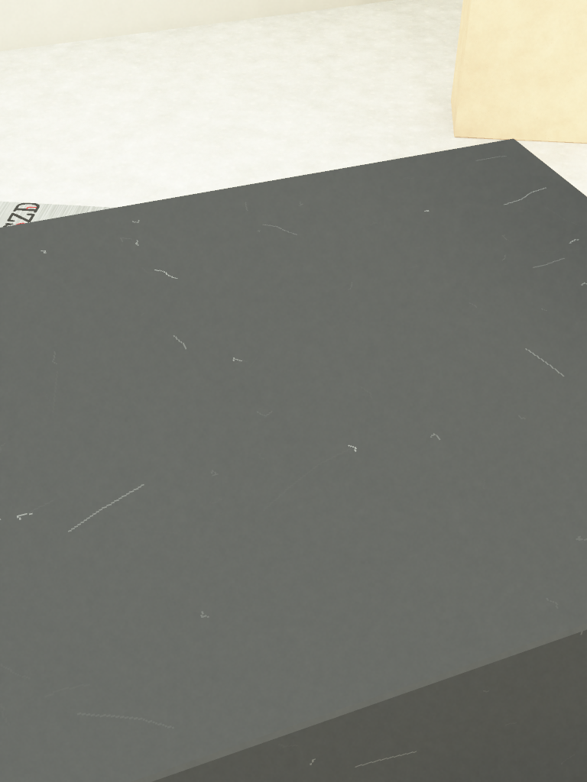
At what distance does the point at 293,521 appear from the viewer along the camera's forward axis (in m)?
0.200

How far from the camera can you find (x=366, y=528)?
7.81 inches

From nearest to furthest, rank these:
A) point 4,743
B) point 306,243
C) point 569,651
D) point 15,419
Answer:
point 4,743 < point 569,651 < point 15,419 < point 306,243

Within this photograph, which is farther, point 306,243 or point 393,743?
point 306,243

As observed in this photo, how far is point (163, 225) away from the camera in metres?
0.294

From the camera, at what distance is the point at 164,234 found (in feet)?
0.951

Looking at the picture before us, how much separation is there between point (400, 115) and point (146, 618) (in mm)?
2375

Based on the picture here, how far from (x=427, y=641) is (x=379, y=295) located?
0.381 ft

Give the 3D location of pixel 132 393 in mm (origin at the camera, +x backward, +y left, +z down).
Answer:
(-232, 40, 1)

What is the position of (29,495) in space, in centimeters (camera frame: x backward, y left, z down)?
(-20.5, 5.9, 2.3)

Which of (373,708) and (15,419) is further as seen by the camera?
(15,419)

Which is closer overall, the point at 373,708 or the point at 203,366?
the point at 373,708

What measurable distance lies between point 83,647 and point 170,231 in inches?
6.00

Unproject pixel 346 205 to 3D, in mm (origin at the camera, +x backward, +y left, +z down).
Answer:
(-305, -17, -61)

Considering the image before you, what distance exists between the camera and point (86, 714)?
0.165 meters

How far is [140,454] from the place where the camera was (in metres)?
0.215

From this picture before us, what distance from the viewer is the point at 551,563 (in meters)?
0.192

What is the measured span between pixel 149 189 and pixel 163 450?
1961 mm

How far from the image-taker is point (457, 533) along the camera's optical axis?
0.648ft

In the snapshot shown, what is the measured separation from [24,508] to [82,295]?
0.081 metres

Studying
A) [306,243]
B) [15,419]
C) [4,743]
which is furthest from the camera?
[306,243]

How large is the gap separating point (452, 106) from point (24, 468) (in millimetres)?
2389

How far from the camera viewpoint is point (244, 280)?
0.887 ft
